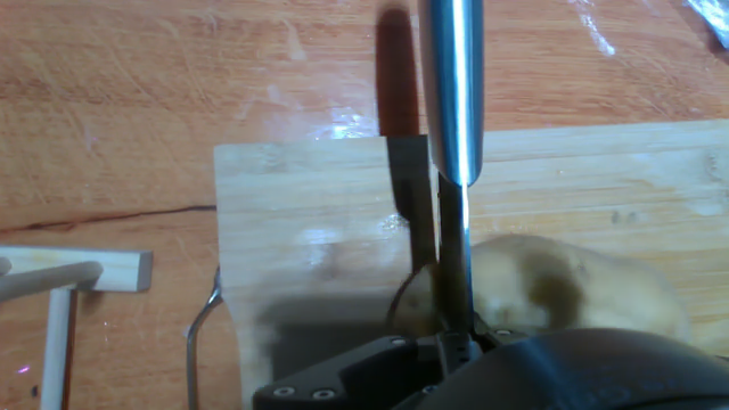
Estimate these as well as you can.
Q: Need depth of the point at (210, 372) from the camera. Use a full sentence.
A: Measured from the camera, the point at (210, 372) is 0.280 m away.
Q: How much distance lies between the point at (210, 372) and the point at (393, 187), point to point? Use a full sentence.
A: The point at (210, 372) and the point at (393, 187) sit about 0.141 m from each other.
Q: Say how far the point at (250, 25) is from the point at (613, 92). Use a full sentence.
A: The distance from the point at (250, 25) to the point at (613, 92) is 0.217 m.
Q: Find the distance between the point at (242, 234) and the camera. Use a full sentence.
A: The distance from the camera to the point at (242, 234) is 0.270 m.
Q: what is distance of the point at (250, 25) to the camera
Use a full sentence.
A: From where the picture was taken, the point at (250, 25) is about 0.292 m away.
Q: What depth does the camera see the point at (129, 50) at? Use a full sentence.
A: Measured from the camera, the point at (129, 50) is 0.285 m away.
